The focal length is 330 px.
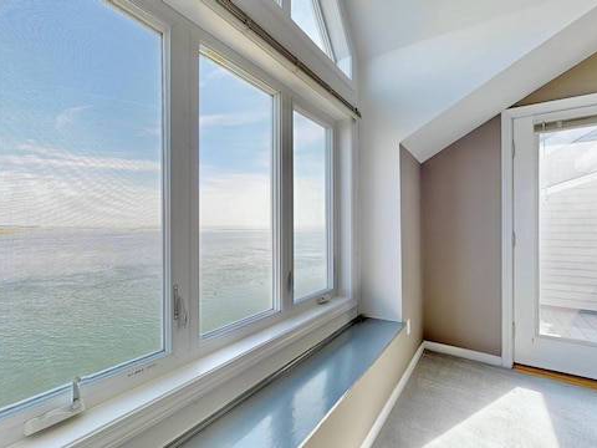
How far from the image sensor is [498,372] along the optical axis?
8.77 feet

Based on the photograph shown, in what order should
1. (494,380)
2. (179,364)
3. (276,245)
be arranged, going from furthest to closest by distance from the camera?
1. (494,380)
2. (276,245)
3. (179,364)

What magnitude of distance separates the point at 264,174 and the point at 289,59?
1.84ft

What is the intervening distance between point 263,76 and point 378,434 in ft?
6.55

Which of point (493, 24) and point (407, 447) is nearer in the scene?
point (407, 447)

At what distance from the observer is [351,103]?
2305mm

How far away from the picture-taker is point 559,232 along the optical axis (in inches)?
105

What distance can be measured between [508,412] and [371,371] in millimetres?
1036

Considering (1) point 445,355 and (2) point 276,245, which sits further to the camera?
(1) point 445,355

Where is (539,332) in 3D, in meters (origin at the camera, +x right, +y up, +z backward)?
(1.88, -0.86, -2.74)

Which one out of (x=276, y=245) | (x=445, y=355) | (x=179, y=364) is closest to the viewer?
(x=179, y=364)

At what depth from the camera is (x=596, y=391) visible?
243cm

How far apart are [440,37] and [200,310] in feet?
7.50

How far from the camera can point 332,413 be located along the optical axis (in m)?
1.30

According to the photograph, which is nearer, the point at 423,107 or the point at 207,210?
the point at 207,210

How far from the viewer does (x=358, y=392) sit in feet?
5.20

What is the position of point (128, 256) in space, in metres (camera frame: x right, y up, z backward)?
(-0.54, -0.10, -0.99)

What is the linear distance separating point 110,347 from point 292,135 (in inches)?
53.5

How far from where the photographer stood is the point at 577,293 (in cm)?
262

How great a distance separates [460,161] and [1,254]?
315 cm

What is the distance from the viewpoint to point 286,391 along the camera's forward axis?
1.39 meters

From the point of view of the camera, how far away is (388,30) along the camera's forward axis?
2.32 metres

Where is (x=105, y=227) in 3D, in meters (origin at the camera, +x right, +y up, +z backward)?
(-0.57, -0.01, -0.92)
